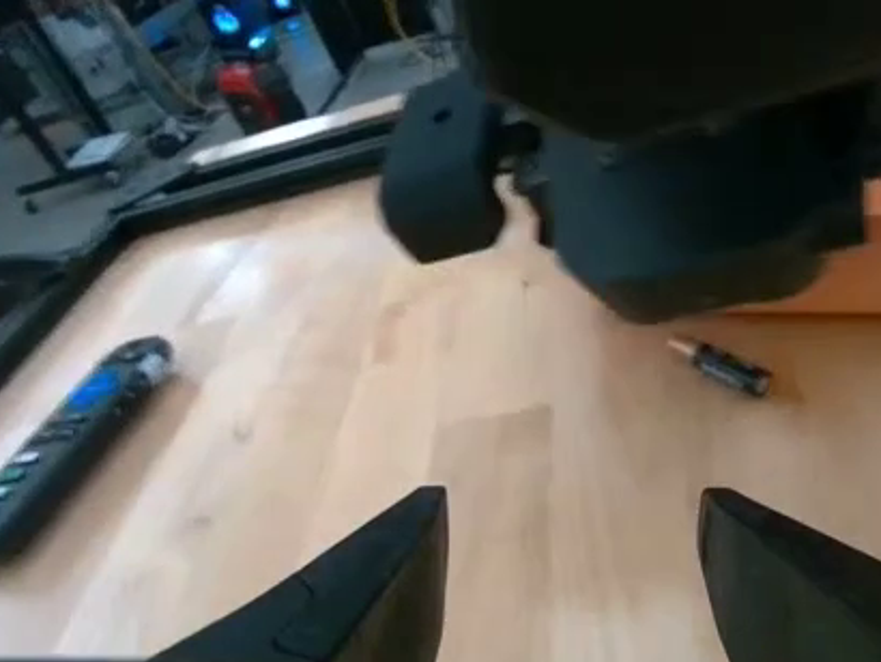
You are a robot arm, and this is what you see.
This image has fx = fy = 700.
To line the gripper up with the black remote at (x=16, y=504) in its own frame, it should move 227 millimetres left and 88 millimetres down.
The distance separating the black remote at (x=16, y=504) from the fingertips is 292 millimetres.
